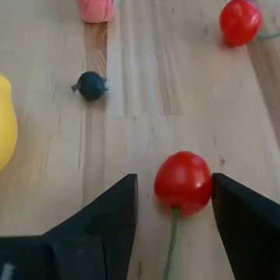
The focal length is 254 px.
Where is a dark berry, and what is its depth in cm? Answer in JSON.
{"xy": [91, 85], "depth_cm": 13.0}
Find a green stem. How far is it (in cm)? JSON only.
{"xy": [173, 239], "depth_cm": 10.5}
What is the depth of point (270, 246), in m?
0.061
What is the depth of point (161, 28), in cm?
16.5
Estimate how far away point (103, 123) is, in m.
0.131
